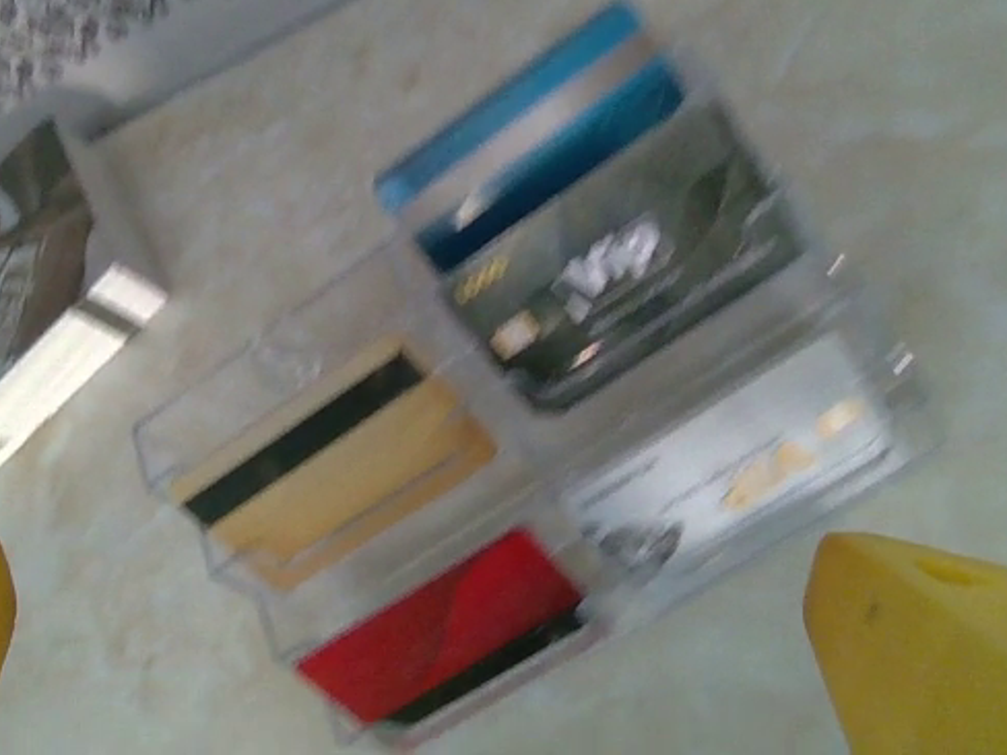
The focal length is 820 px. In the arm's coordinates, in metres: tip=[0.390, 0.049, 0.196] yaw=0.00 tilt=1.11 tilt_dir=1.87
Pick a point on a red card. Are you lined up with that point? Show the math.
Red card: pixel (459, 632)
Spot straight below the gripper: (742, 699)
Gap right in the image ≈ -0.073 m
Gap up in the image ≈ 0.021 m
Image right, in the arm's axes = (cos(yaw), sin(yaw)) = (cos(0.00), sin(0.00)) = (1.000, 0.000)
Image up, in the arm's axes = (-sin(yaw), cos(yaw)) = (0.000, 1.000)
Move = gap right × image right + gap up × image up = -0.073 × (1.000, 0.000) + 0.021 × (0.000, 1.000) = (-0.073, 0.021) m
Goal = tip + move = (0.390, 0.049) + (-0.073, 0.021) = (0.317, 0.070) m
Distance to move = √((-0.073)² + 0.021²) = 0.076 m
Lined up (within 0.02 m)? 0.076 ≥ 0.02, so no
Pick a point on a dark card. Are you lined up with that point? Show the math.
Dark card: pixel (634, 271)
Spot straight below the gripper: (742, 699)
Gap right in the image ≈ 0.008 m, after correcting for the viewing angle (in raw pixels, the point is left of the landing spot)
Gap up in the image ≈ 0.100 m
Image right, in the arm's axes = (cos(yaw), sin(yaw)) = (cos(0.00), sin(0.00)) = (1.000, 0.000)
Image up, in the arm's axes = (-sin(yaw), cos(yaw)) = (0.000, 1.000)
Move = gap right × image right + gap up × image up = 0.008 × (1.000, 0.000) + 0.100 × (0.000, 1.000) = (0.008, 0.100) m
Goal = tip + move = (0.390, 0.049) + (0.008, 0.100) = (0.398, 0.149) m
Distance to move = √(0.008² + 0.100²) = 0.100 m
Lined up (within 0.02 m)? 0.100 ≥ 0.02, so no
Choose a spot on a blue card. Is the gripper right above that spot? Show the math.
Blue card: pixel (541, 137)
Spot straight below the gripper: (742, 699)
Gap right in the image ≈ -0.003 m
Gap up in the image ≈ 0.129 m
Image right, in the arm's axes = (cos(yaw), sin(yaw)) = (cos(0.00), sin(0.00)) = (1.000, 0.000)
Image up, in the arm's axes = (-sin(yaw), cos(yaw)) = (0.000, 1.000)
Move = gap right × image right + gap up × image up = -0.003 × (1.000, 0.000) + 0.129 × (0.000, 1.000) = (-0.003, 0.129) m
Goal = tip + move = (0.390, 0.049) + (-0.003, 0.129) = (0.387, 0.178) m
Distance to move = √((-0.003)² + 0.129²) = 0.129 m
Lined up (within 0.02 m)? 0.129 ≥ 0.02, so no
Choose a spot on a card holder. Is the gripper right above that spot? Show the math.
Card holder: pixel (263, 374)
Spot straight below the gripper: (742, 699)
Gap right in the image ≈ -0.180 m
Gap up in the image ≈ 0.144 m
Image right, in the arm's axes = (cos(yaw), sin(yaw)) = (cos(0.00), sin(0.00)) = (1.000, 0.000)
Image up, in the arm's axes = (-sin(yaw), cos(yaw)) = (0.000, 1.000)
Move = gap right × image right + gap up × image up = -0.180 × (1.000, 0.000) + 0.144 × (0.000, 1.000) = (-0.180, 0.144) m
Goal = tip + move = (0.390, 0.049) + (-0.180, 0.144) = (0.210, 0.193) m
Distance to move = √((-0.180)² + 0.144²) = 0.231 m
Lined up (within 0.02 m)? 0.231 ≥ 0.02, so no
